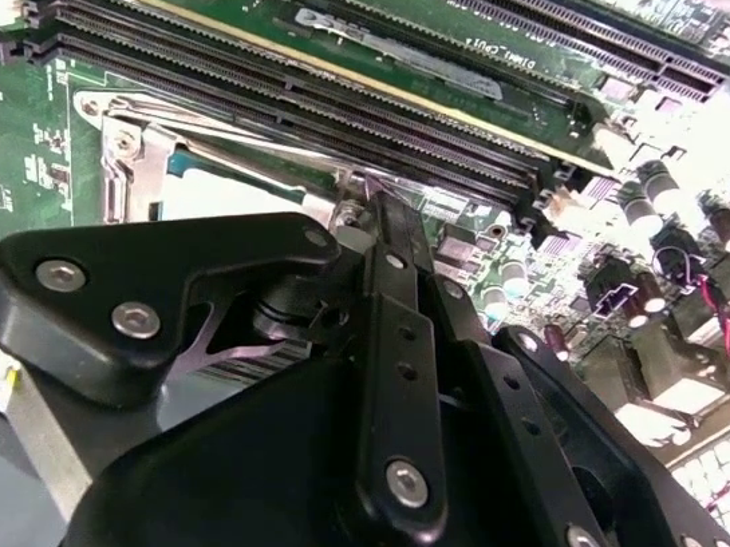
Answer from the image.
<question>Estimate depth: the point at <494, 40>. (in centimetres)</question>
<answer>12.7cm</answer>
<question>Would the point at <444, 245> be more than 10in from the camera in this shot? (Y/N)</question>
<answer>N</answer>
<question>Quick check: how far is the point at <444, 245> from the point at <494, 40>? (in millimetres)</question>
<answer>61mm</answer>
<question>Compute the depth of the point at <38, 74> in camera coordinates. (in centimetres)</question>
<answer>14.4cm</answer>
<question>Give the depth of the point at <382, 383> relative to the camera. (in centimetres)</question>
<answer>8.0cm</answer>
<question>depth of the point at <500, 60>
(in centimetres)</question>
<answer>13.0cm</answer>
